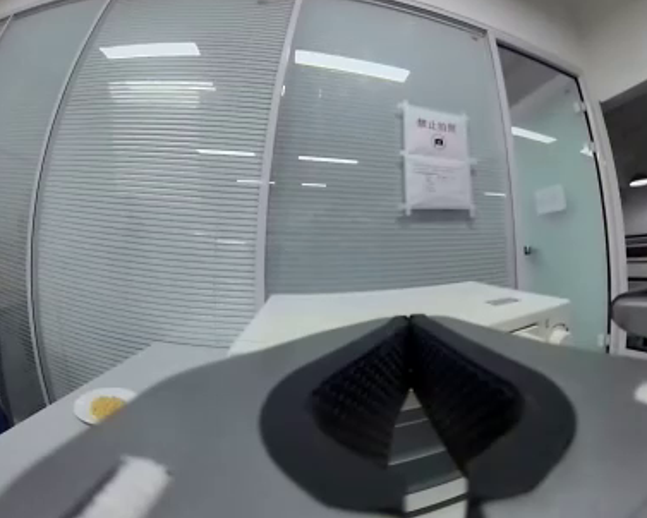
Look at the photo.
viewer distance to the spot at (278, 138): 0.900 metres.
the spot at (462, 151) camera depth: 0.918 metres.
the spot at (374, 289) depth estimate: 0.953 metres.
